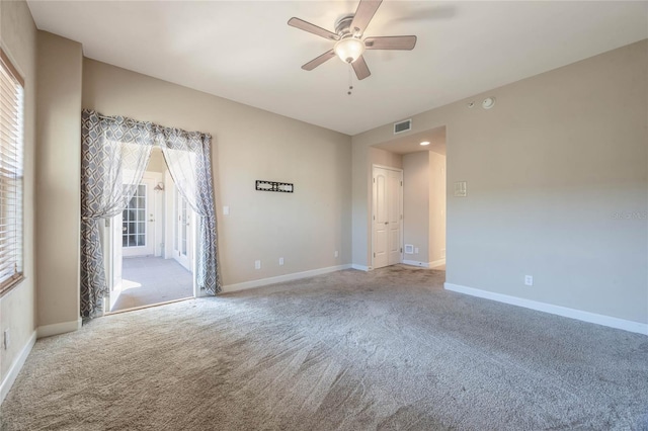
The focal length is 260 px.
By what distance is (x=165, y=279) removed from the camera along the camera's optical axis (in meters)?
4.56

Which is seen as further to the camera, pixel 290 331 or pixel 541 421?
pixel 290 331

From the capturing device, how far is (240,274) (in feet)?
13.2

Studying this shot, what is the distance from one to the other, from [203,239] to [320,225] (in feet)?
7.13

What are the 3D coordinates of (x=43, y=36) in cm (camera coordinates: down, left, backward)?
(-168, 265, -250)

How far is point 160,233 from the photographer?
694 centimetres

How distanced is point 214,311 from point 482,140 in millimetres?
4182

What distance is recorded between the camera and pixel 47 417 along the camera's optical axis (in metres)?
1.52

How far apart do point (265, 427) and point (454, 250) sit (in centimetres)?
349

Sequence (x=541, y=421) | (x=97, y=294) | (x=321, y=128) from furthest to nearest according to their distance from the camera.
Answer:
(x=321, y=128)
(x=97, y=294)
(x=541, y=421)

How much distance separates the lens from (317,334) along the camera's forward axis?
2572 millimetres

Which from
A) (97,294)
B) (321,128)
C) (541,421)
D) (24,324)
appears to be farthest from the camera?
(321,128)

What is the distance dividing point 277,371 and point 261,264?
2412 mm

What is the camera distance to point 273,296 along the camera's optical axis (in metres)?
3.67

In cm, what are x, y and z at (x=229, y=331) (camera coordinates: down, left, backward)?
(115, 94, -262)

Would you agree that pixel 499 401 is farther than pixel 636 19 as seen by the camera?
No

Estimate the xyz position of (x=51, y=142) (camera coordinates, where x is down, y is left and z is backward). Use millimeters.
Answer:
(-687, 2554, -2479)

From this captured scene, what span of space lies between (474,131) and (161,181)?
7216mm

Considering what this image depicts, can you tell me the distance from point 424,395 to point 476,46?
3.14m

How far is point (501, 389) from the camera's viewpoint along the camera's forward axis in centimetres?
178

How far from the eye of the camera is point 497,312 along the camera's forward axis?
315 cm

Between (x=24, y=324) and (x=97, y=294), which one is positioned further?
(x=97, y=294)

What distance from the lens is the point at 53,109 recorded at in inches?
98.3
